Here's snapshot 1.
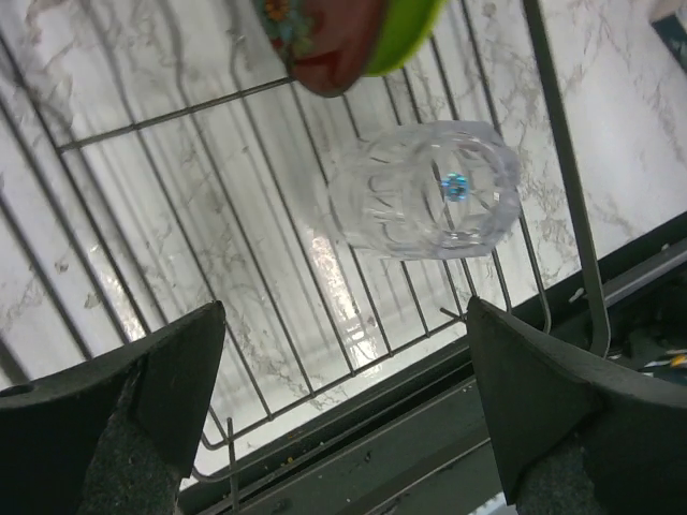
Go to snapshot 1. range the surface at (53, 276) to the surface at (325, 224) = 0.17 m
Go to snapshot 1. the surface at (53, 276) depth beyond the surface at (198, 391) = 0.12 m
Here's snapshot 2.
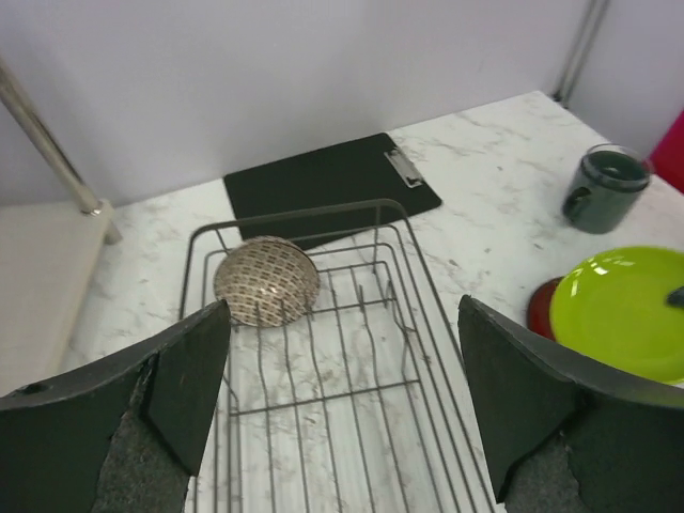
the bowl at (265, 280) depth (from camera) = 0.48 m
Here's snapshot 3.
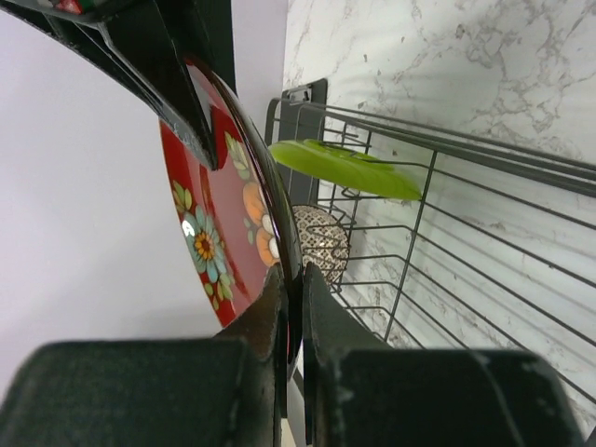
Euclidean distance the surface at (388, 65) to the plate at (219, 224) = 0.30 m
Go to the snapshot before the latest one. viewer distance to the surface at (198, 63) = 0.57 m
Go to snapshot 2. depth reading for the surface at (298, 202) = 0.66 m
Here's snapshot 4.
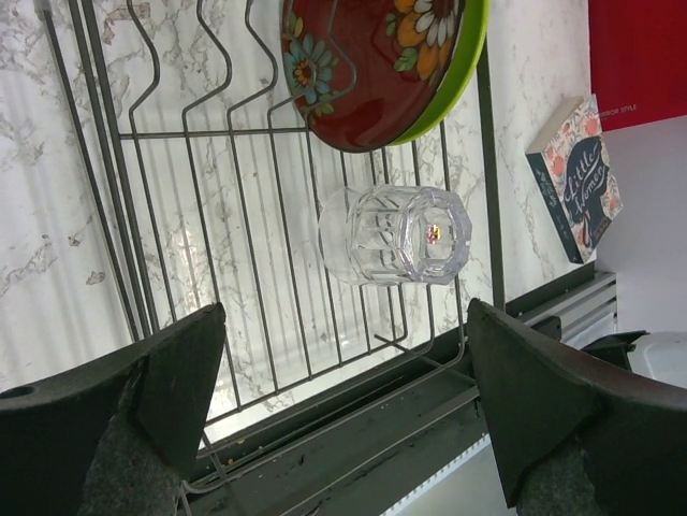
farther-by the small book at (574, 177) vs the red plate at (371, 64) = 0.29 m
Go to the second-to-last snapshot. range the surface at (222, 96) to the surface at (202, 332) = 0.74 m
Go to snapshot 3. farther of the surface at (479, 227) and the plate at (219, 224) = the surface at (479, 227)
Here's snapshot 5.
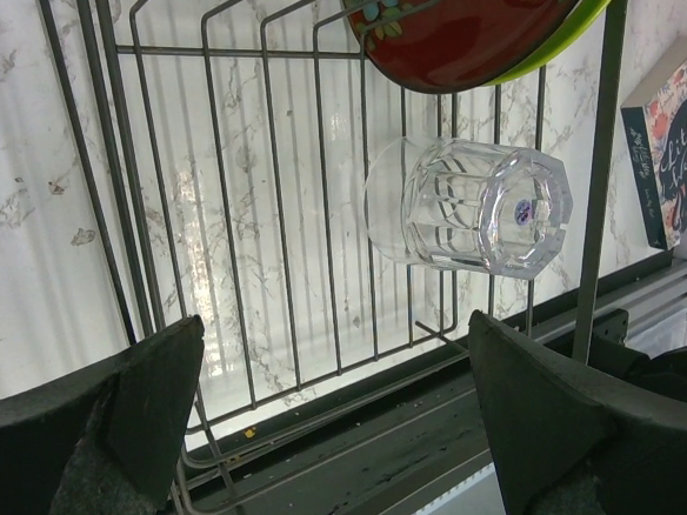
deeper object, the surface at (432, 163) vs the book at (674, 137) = the book at (674, 137)
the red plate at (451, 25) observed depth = 0.22 m
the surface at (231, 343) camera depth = 0.28 m
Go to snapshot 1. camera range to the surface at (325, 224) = 0.29 m
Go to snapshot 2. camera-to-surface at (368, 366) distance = 0.49 m
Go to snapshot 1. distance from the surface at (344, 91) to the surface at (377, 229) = 0.07 m
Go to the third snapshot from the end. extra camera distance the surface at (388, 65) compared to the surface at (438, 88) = 0.07 m
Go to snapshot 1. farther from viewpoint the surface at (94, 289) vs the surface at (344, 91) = the surface at (94, 289)
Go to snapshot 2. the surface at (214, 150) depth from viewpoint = 0.67 m
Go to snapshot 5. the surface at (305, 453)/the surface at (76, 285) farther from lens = the surface at (305, 453)
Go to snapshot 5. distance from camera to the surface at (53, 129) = 0.21 m
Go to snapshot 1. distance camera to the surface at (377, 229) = 0.21 m
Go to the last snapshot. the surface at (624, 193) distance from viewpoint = 0.50 m
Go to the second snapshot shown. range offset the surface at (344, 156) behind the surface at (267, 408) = 0.27 m
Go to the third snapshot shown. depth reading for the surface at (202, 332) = 0.79 m
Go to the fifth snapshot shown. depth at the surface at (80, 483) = 0.08 m
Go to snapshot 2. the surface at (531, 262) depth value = 0.58 m
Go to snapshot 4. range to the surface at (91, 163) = 0.25 m
